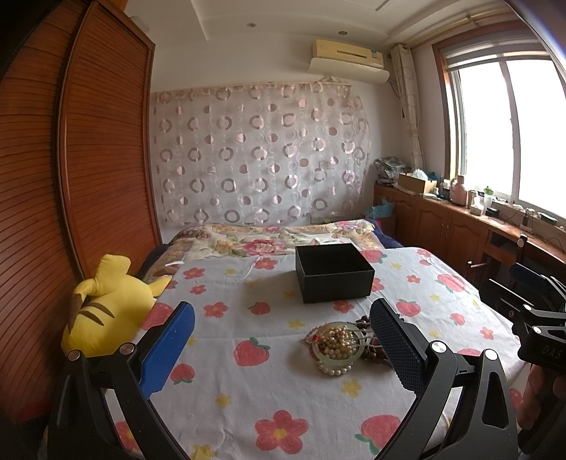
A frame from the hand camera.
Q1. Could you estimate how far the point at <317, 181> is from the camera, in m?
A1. 2.196 m

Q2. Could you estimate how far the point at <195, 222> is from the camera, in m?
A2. 2.183 m

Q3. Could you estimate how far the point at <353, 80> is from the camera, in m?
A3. 1.824 m

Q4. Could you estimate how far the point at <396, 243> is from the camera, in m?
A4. 1.241 m

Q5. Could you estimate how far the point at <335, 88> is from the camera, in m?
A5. 1.838 m

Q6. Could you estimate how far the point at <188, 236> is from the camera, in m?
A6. 1.338 m

